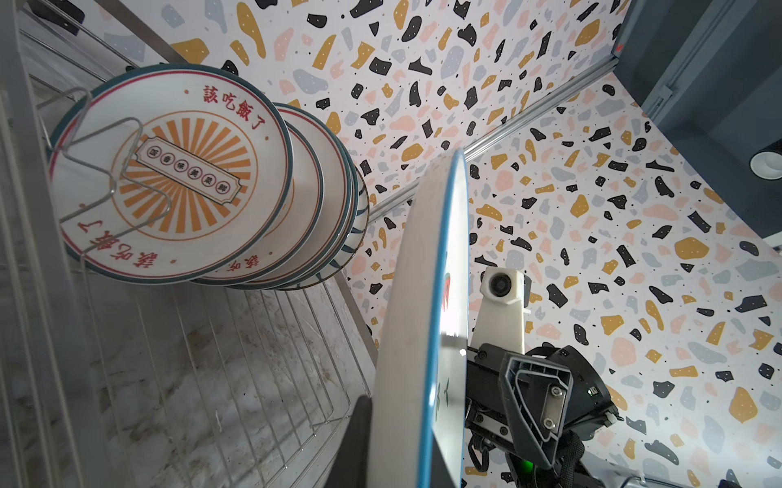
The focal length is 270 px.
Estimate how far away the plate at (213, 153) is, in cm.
22.4
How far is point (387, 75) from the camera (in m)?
0.54
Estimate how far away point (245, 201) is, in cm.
23.0
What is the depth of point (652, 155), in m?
0.75
